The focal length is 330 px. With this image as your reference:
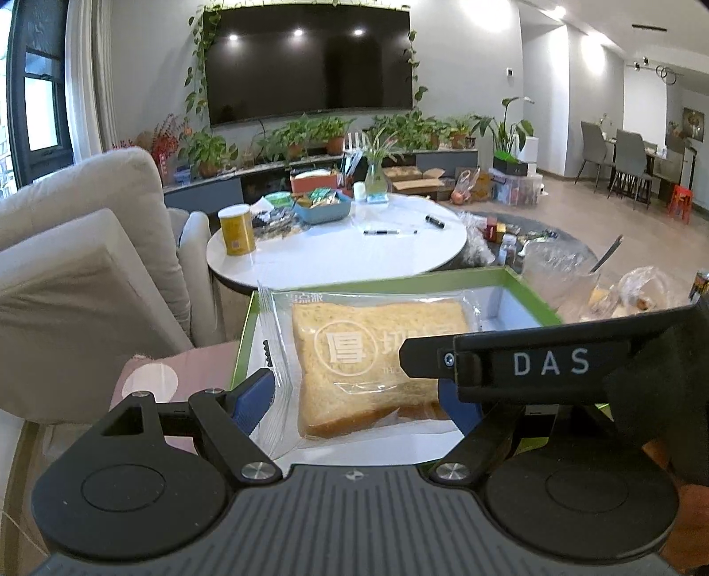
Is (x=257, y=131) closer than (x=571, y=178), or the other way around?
(x=257, y=131)

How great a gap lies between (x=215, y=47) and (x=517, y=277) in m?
2.439

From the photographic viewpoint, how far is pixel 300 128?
82.86 inches

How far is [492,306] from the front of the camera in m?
0.364

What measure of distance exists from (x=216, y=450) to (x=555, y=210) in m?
3.178

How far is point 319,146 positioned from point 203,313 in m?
1.925

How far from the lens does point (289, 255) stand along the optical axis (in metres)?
0.808

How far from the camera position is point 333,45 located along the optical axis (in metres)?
1.930

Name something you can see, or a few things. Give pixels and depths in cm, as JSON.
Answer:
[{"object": "beige sofa", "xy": [75, 275], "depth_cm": 27.8}, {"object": "round white table", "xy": [337, 248], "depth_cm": 82.8}, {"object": "green-rimmed white box", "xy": [527, 297], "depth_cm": 30.5}, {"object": "yellow can", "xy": [237, 231], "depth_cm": 80.7}]

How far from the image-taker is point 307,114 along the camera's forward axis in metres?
2.155

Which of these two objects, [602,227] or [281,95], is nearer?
[281,95]

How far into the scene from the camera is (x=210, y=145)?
6.268ft

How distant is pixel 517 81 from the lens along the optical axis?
2.582 meters

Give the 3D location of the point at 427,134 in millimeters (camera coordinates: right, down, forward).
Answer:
(582, -1298, 2400)

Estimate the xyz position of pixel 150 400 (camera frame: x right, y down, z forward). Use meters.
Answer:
(-0.059, 0.030, 0.080)

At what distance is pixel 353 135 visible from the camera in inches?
91.02

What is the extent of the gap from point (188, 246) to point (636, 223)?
369.4 centimetres

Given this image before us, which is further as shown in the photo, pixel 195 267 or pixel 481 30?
pixel 481 30
